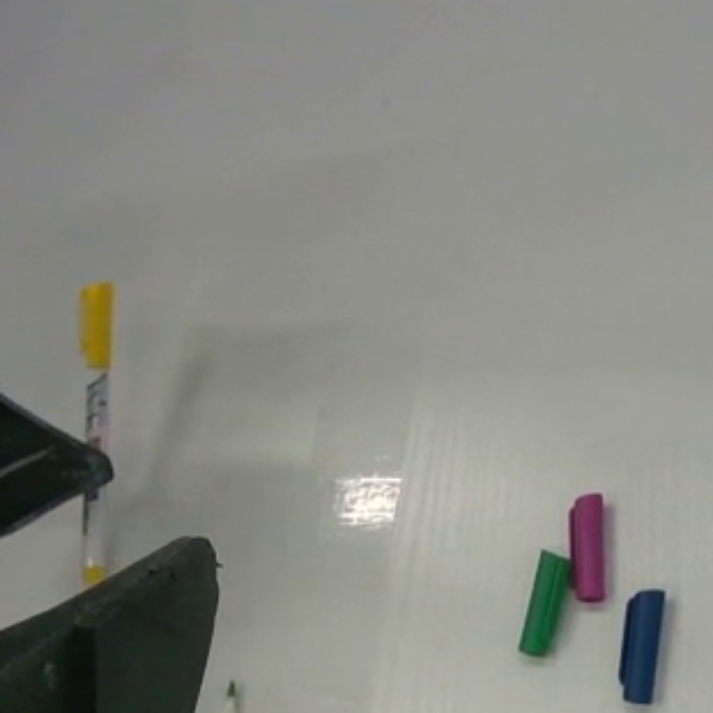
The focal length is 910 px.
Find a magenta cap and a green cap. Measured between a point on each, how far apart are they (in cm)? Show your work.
Magenta cap: at (589, 514), depth ≈ 35.5 cm
Green cap: at (553, 573), depth ≈ 35.0 cm
Difference across the image ≈ 2.7 cm
Depth difference = 35.5 - 35.0 = 0.5 cm
Straight-line distance = sqrt(difference across the image^2 + depth difference^2) = sqrt(2.7^2 + 0.5^2) = 2.7 cm
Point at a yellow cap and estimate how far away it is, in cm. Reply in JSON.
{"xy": [97, 297], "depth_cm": 43.8}
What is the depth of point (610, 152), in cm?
42.8
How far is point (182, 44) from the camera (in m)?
0.563
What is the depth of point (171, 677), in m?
0.128
